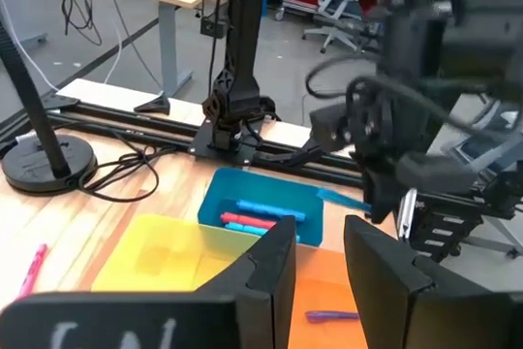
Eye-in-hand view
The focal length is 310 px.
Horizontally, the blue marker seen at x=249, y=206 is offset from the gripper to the left.
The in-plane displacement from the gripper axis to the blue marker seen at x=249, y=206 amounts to 0.088m left and 0.175m down.
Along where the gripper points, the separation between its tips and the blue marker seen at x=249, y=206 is 0.391m.
